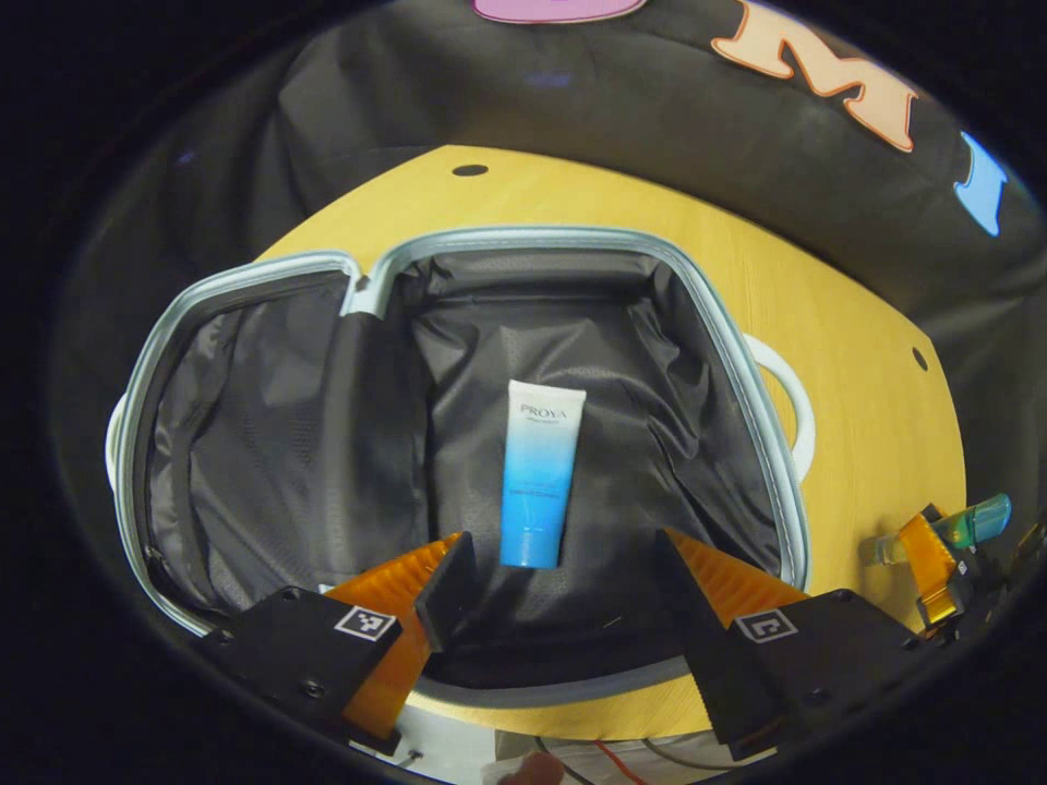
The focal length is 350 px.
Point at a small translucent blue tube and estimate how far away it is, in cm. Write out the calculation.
Pixel: (546, 407)
Edge pixels: (504, 472), (571, 481)
Apparent size = sqrt((571 - 504)^2 + (481 - 472)^2) = 68 px
Physical size: about 3.8 cm
Distance = focal length * physical size / apparent size = 350 * 3.8 / 68 = 19.6 cm
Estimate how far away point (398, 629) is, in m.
0.064
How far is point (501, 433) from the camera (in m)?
0.209
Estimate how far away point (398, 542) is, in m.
0.133
